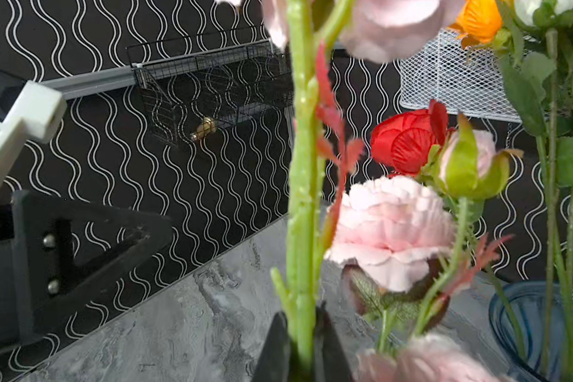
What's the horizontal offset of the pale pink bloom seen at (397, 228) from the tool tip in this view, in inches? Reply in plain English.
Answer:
The side-to-side move that centers the gripper on the pale pink bloom seen at (397, 228) is 1.7 inches to the right.
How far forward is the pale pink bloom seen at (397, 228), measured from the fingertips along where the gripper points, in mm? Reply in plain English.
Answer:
Moving straight along its axis, the tool tip reaches the level of the pale pink bloom seen at (397, 228) after 59 millimetres.
